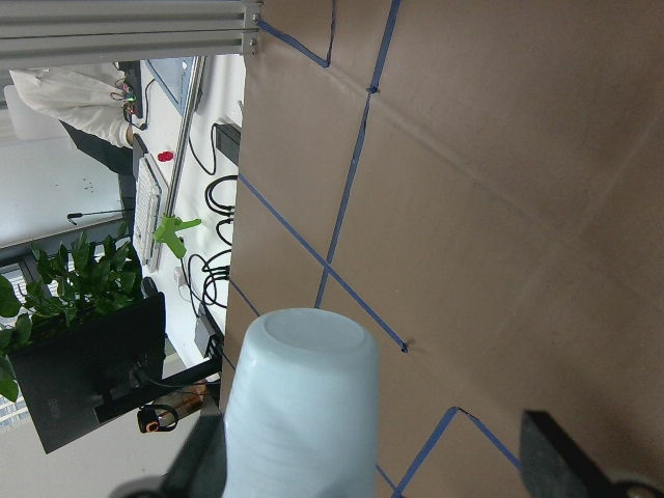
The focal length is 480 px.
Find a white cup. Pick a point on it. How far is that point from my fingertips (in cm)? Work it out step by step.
Where the fingertips would meet: at (369, 422), depth ≈ 16.0 cm
White cup: at (303, 404), depth ≈ 18.0 cm
Forward = object depth - fingertip depth = 18.0 - 16.0 = 2.0 cm
Right of the fingertips ≈ -2.3 cm
Down from the fingertips ≈ 0.0 cm
Total distance = √(forward² + right² + down²) = √(2.0² + (-2.3)² + 0.0²) = 3.0 cm
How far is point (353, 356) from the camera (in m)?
0.19
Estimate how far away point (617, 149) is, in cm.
33.4
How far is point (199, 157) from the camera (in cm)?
105.0
